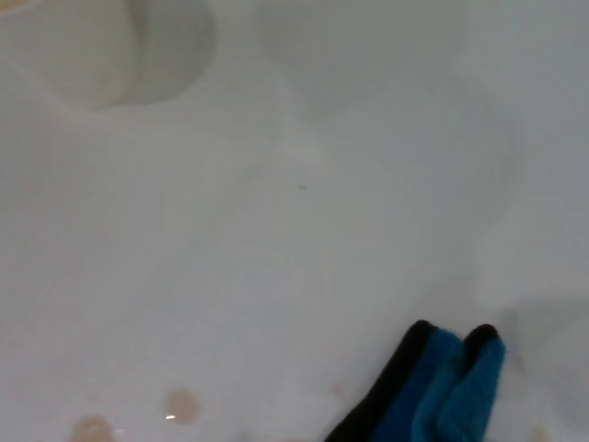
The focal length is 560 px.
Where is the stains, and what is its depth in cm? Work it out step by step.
Pixel: (181, 405)
Opposite edges: (165, 407), (199, 407)
Span in the image = 199 - 165 = 34 px
Real span ~ 1.4 cm
Depth = focal length * real span / span in the image = 560 * 1.4 / 34 = 23.1 cm
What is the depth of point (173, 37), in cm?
27.3
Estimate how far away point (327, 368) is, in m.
0.230
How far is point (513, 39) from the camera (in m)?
0.258
